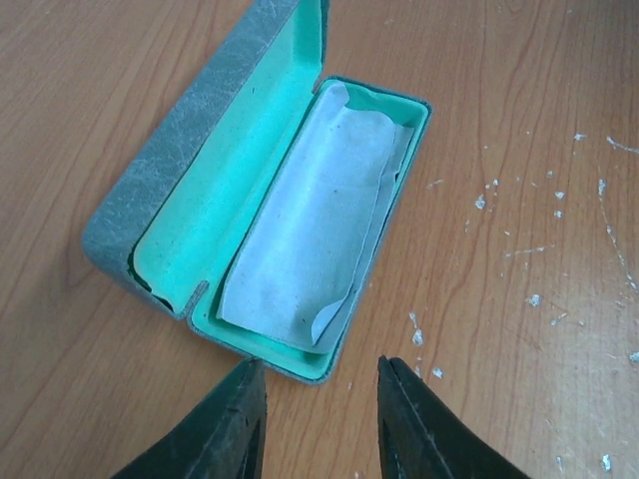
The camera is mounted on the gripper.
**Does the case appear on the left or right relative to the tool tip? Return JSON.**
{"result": "left"}

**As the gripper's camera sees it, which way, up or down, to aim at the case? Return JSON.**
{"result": "up"}

